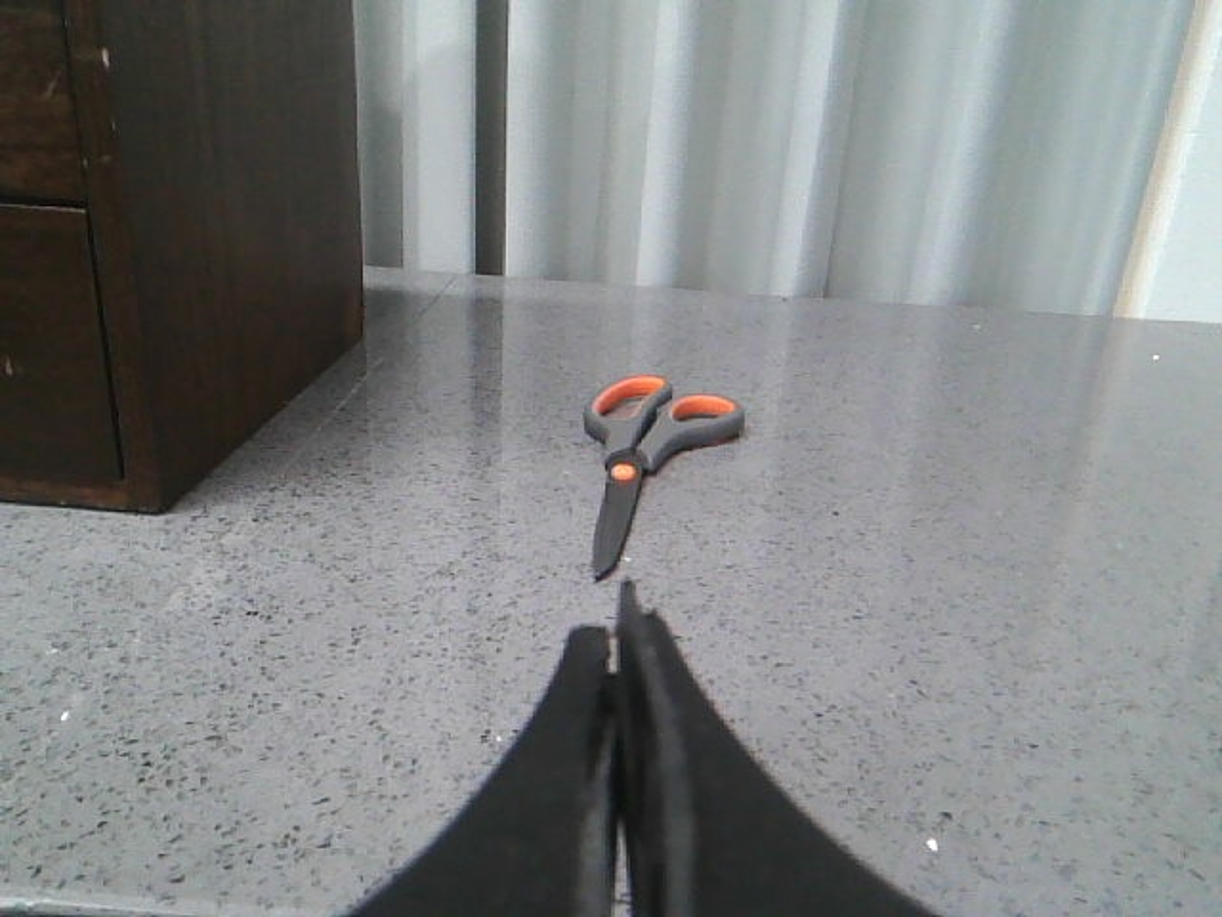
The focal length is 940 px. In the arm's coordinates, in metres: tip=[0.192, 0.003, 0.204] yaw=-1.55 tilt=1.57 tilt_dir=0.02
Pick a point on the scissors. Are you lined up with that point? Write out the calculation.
Scissors: at (640, 453)
Where the gripper would land if it went straight down: below the image
Gap right in the image ≈ 0.014 m
Gap up in the image ≈ 0.298 m
Image right, in the arm's axes = (cos(yaw), sin(yaw)) = (cos(-1.55), sin(-1.55)) = (0.021, -1.000)
Image up, in the arm's axes = (-sin(yaw), cos(yaw)) = (1.000, 0.021)
Move = gap right × image right + gap up × image up = 0.014 × (0.021, -1.000) + 0.298 × (1.000, 0.021) = (0.298, -0.008) m
Target = tip + move = (0.192, 0.003) + (0.298, -0.008) = (0.490, -0.005) m
Length of the move = √(0.298² + (-0.008)²) = 0.298 m
Lined up (within 0.02 m)? 0.298 ≥ 0.02, so no
